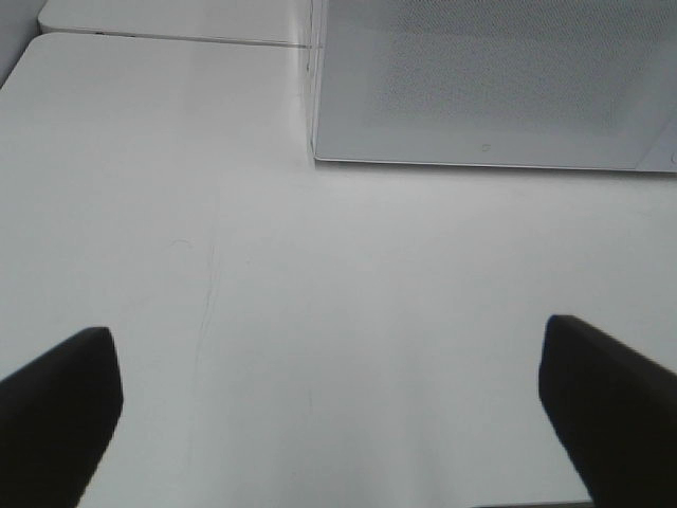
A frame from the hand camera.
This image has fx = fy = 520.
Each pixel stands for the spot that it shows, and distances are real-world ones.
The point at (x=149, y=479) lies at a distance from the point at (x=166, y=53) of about 52 centimetres.
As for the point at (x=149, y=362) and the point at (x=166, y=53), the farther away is the point at (x=166, y=53).
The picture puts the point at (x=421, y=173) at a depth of 55 centimetres.
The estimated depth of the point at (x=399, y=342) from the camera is 42 centimetres.
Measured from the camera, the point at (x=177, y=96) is 61 centimetres away.
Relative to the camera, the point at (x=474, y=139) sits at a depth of 52 centimetres.
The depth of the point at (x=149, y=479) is 33 centimetres.
